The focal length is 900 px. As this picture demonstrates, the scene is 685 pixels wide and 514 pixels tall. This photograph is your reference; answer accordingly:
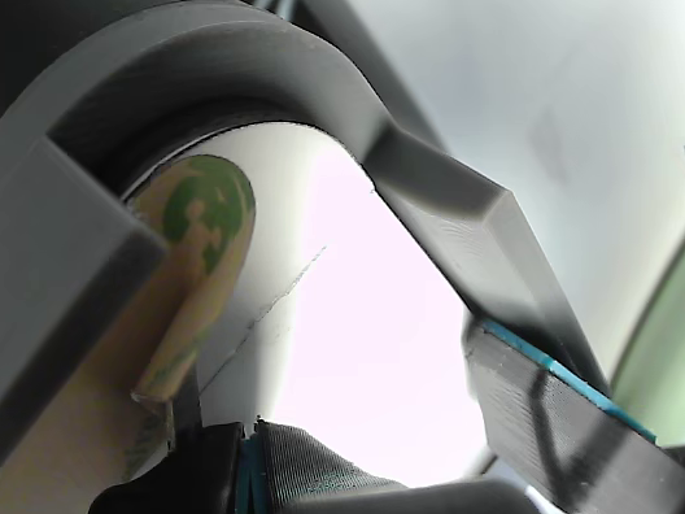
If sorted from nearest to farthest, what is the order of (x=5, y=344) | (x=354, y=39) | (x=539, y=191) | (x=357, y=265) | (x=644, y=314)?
(x=5, y=344) → (x=357, y=265) → (x=354, y=39) → (x=539, y=191) → (x=644, y=314)

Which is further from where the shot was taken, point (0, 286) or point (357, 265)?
point (357, 265)

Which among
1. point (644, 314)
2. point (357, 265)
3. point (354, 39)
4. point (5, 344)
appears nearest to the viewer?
point (5, 344)

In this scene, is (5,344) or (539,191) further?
(539,191)

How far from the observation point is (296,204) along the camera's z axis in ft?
0.374

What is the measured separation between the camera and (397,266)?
137 mm

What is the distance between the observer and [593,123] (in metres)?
0.367

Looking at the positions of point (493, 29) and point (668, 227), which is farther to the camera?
point (668, 227)

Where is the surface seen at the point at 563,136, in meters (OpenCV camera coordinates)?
(0.091, -0.050, 0.356)

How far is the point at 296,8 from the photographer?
231mm

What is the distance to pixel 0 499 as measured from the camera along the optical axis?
100 millimetres

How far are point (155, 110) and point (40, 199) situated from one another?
0.020 metres

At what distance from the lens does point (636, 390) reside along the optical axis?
0.550 m

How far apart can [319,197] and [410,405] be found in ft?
0.196

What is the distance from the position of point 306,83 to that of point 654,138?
34.4 centimetres

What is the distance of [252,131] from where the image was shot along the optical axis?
0.101 m

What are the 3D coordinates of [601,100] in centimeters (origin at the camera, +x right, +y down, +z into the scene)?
(11.0, -6.7, 36.2)

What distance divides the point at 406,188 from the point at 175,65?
40 mm

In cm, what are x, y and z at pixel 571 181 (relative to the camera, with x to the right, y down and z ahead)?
(10.0, -3.3, 37.8)

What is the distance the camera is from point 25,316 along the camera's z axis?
7.9 centimetres

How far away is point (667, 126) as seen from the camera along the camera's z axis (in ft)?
1.379

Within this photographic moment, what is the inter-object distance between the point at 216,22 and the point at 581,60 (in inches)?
10.41

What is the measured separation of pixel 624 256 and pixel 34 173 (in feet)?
1.364
